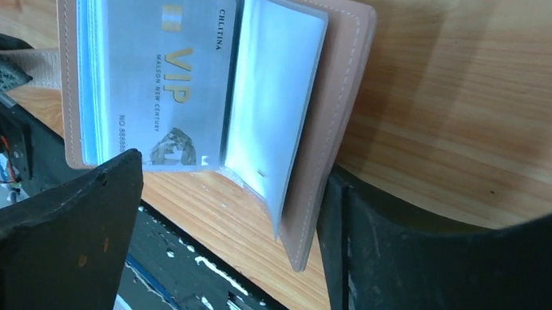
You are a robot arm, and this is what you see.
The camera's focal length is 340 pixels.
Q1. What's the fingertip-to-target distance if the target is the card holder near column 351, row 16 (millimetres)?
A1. 78 millimetres, roughly.

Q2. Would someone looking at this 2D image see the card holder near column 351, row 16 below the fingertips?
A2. No.

